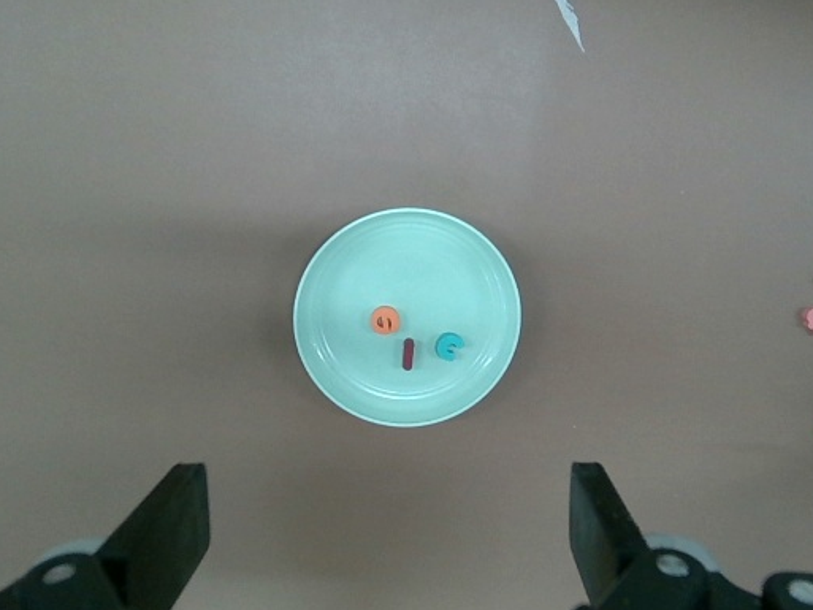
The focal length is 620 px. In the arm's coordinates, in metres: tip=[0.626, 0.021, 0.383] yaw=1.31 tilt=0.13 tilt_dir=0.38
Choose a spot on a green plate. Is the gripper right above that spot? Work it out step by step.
Green plate: pixel (393, 254)
Going straight down, the gripper lands at: (382, 232)
Gap right in the image: about 0.010 m
Gap up in the image: about -0.021 m
Image right, in the arm's axes = (cos(yaw), sin(yaw)) = (cos(1.31), sin(1.31)) = (0.258, 0.966)
Image up, in the arm's axes = (-sin(yaw), cos(yaw)) = (-0.966, 0.258)
Move = gap right * image right + gap up * image up = 0.010 * (0.258, 0.966) + (-0.021) * (-0.966, 0.258) = (0.023, 0.004) m
Target = tip + move = (0.626, 0.021) + (0.023, 0.004) = (0.649, 0.025) m
Length of the move = sqrt(0.023^2 + 0.004^2) = 0.023 m
Lined up (within 0.02 m)? 0.023 >= 0.02, so no
